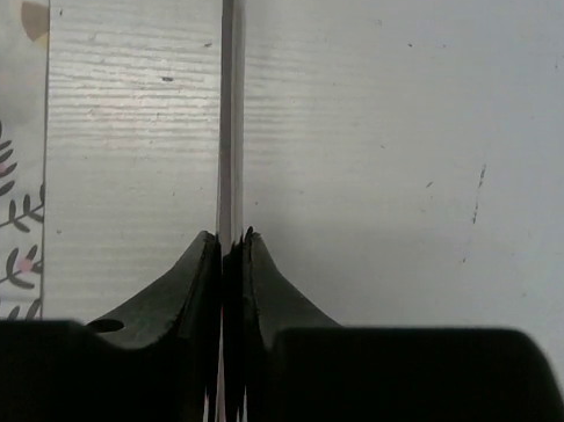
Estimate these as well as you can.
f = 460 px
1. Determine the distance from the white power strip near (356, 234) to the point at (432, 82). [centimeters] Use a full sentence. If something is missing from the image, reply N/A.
N/A
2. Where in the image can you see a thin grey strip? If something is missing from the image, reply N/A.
(233, 48)
